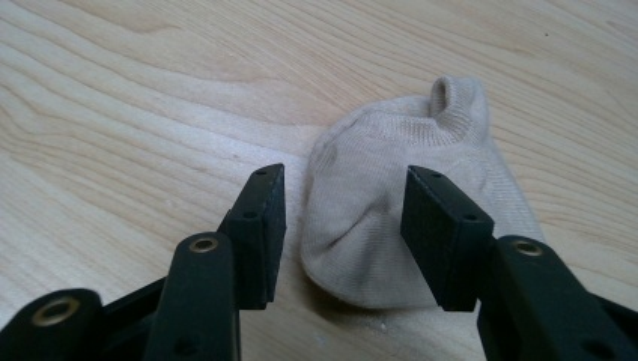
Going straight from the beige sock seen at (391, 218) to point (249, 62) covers 0.10 meters.
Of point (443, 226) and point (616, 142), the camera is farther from point (616, 142).
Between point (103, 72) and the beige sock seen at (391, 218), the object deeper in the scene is point (103, 72).
